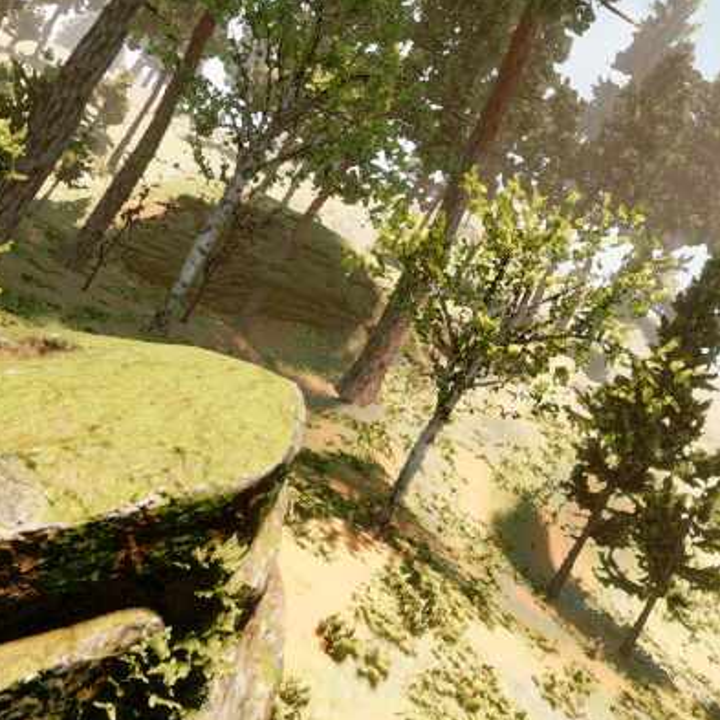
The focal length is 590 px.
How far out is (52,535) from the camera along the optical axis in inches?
223

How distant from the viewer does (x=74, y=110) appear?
18.3 m

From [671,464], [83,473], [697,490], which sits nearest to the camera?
[83,473]

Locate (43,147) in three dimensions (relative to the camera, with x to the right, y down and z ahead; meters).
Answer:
(-9.46, -6.54, 18.29)

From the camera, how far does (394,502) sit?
15216mm

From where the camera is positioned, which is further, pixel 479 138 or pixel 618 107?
pixel 618 107

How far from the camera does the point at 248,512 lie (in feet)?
23.6

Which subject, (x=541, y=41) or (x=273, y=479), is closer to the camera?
(x=273, y=479)

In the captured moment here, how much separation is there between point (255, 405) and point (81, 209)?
1482 inches

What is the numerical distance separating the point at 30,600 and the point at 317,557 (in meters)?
7.62

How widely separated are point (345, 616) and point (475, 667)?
3442mm

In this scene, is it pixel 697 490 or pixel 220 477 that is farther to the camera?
pixel 697 490

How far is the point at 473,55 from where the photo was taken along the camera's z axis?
32.3 meters

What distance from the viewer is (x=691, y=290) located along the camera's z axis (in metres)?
23.0

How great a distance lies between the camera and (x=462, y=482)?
2790 cm

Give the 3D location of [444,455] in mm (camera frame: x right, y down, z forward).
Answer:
(4165, 4366, 28400)

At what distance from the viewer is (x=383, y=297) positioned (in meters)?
42.0

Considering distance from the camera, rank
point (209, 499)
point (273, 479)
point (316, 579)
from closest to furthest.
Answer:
point (209, 499)
point (273, 479)
point (316, 579)

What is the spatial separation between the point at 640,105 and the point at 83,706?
187ft

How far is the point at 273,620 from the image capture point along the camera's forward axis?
10.3m

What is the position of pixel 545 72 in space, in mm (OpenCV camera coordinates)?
(15446, -24040, 44832)

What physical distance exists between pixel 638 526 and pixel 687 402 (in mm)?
5262

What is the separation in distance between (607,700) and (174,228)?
3212cm
